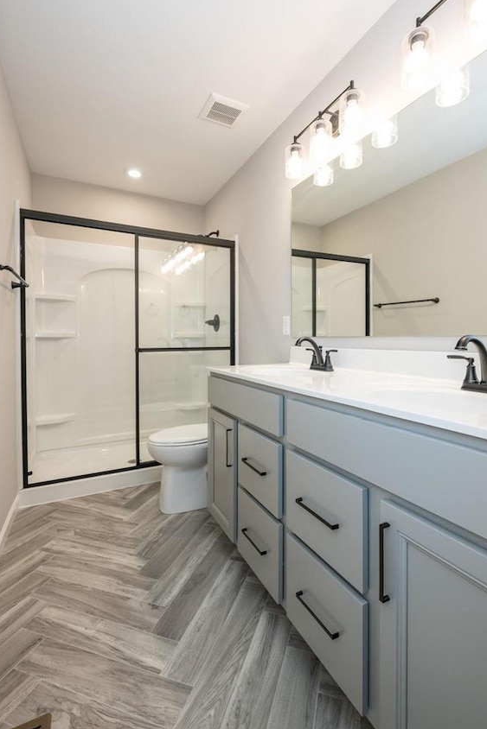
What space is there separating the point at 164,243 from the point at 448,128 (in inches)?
77.2

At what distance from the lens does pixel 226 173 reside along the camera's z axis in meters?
2.74

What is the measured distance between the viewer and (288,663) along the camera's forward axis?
111cm

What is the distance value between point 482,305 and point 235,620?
1.41 meters

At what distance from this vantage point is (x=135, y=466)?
8.31 feet

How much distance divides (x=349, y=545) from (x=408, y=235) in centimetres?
115

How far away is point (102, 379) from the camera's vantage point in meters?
3.21

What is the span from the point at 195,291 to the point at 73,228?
1.25 metres

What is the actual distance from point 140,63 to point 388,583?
235cm

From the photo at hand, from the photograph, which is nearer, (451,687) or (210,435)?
(451,687)

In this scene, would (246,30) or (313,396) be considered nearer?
(313,396)

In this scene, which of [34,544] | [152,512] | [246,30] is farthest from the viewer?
[152,512]

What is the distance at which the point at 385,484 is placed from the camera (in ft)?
2.45

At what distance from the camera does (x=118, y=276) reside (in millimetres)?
3254

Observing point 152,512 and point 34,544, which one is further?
point 152,512

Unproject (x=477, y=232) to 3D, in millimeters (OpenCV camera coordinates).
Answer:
(772, -435, 1076)

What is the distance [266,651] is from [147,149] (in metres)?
2.92

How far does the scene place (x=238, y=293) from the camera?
2767mm

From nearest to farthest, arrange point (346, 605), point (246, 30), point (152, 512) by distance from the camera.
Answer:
1. point (346, 605)
2. point (246, 30)
3. point (152, 512)

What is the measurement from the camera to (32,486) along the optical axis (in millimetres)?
2248

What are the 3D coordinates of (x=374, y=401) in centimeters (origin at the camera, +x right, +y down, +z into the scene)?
(32, 9, 80)

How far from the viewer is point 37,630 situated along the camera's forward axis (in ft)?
4.16

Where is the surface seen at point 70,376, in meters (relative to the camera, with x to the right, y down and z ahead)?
(-1.55, 0.10, 3.10)
